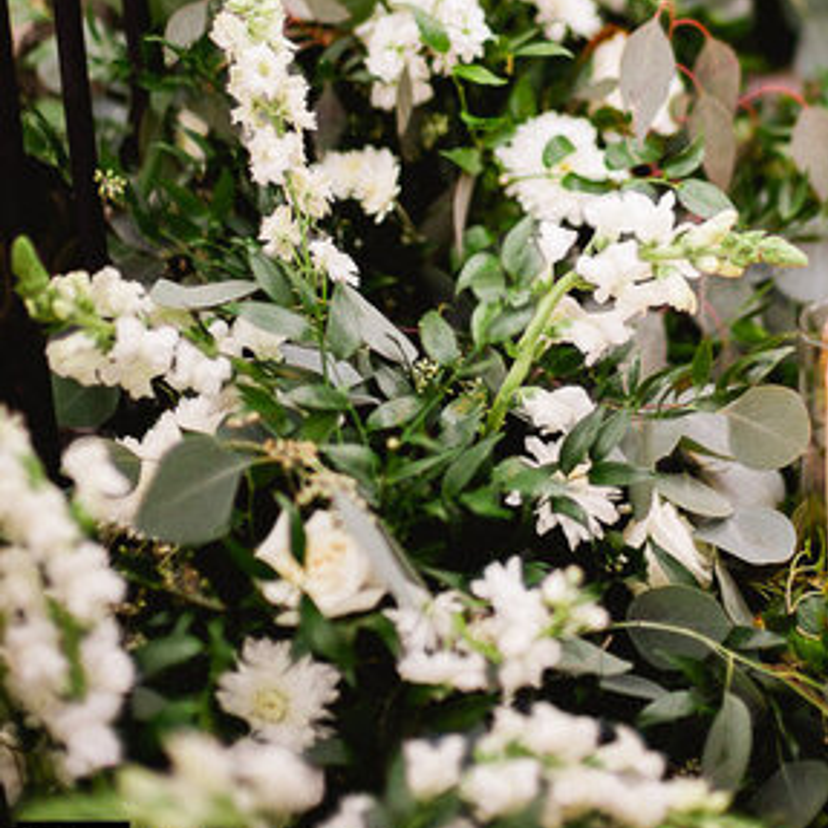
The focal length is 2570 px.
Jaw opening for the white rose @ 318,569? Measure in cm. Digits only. 7.4
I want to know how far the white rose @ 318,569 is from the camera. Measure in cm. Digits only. 146.3
